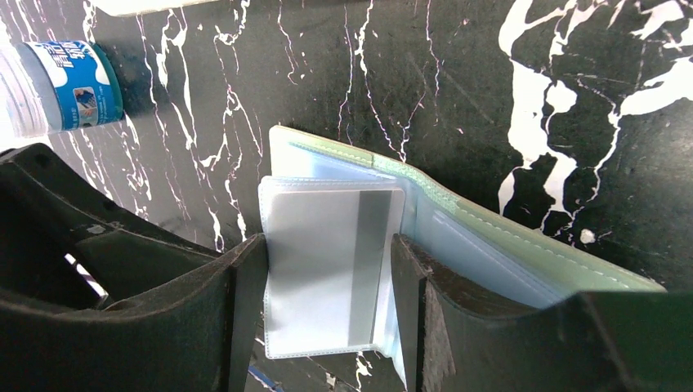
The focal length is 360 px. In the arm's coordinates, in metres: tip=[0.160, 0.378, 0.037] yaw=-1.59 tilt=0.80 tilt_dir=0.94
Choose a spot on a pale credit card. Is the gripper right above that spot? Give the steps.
Pale credit card: at (319, 261)
Where the gripper would land: (328, 241)
Error right in the picture ≈ 0.002 m
Error up in the picture ≈ -0.005 m
Picture right, in the arm's axes = (cos(yaw), sin(yaw)) = (cos(-1.59), sin(-1.59)) = (-0.019, -1.000)
Picture up, in the arm's axes = (-sin(yaw), cos(yaw)) = (1.000, -0.019)
Move = error right × picture right + error up × picture up = 0.002 × (-0.019, -1.000) + (-0.005) × (1.000, -0.019) = (-0.005, -0.002) m
Target = tip + move = (0.160, 0.378) + (-0.005, -0.002) = (0.155, 0.376) m
Length of the move = √((-0.005)² + (-0.002)²) = 0.005 m
Lined up (within 0.02 m)? 0.005 < 0.02, so yes
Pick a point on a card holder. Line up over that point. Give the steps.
Card holder: at (523, 245)
Where the gripper would land: (328, 241)
Error right in the picture ≈ 0.072 m
Error up in the picture ≈ 0.025 m
Picture right, in the arm's axes = (cos(yaw), sin(yaw)) = (cos(-1.59), sin(-1.59)) = (-0.019, -1.000)
Picture up, in the arm's axes = (-sin(yaw), cos(yaw)) = (1.000, -0.019)
Move = error right × picture right + error up × picture up = 0.072 × (-0.019, -1.000) + 0.025 × (1.000, -0.019) = (0.024, -0.072) m
Target = tip + move = (0.160, 0.378) + (0.024, -0.072) = (0.184, 0.306) m
Length of the move = √(0.024² + (-0.072)²) = 0.076 m
Lined up before moving (within 0.02 m)? 0.076 ≥ 0.02, so no
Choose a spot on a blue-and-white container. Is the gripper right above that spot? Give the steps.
Blue-and-white container: at (69, 82)
Where the gripper would land: (328, 241)
Error right in the picture ≈ -0.230 m
Error up in the picture ≈ 0.049 m
Picture right, in the arm's axes = (cos(yaw), sin(yaw)) = (cos(-1.59), sin(-1.59)) = (-0.019, -1.000)
Picture up, in the arm's axes = (-sin(yaw), cos(yaw)) = (1.000, -0.019)
Move = error right × picture right + error up × picture up = -0.230 × (-0.019, -1.000) + 0.049 × (1.000, -0.019) = (0.053, 0.229) m
Target = tip + move = (0.160, 0.378) + (0.053, 0.229) = (0.213, 0.607) m
Length of the move = √(0.053² + 0.229²) = 0.235 m
Lined up (within 0.02 m)? 0.235 ≥ 0.02, so no
